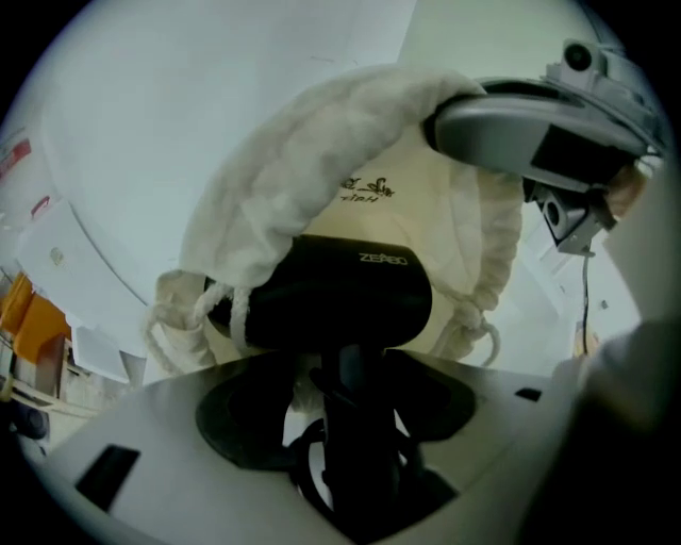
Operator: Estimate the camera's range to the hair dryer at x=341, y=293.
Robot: 8.2 cm
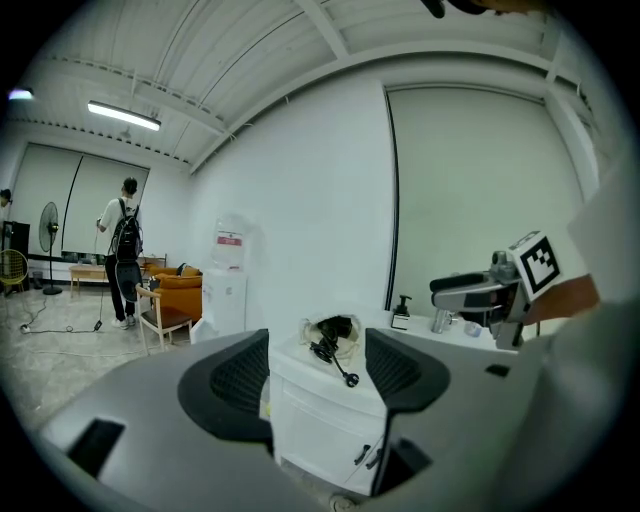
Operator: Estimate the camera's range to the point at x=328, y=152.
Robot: 91.8 cm
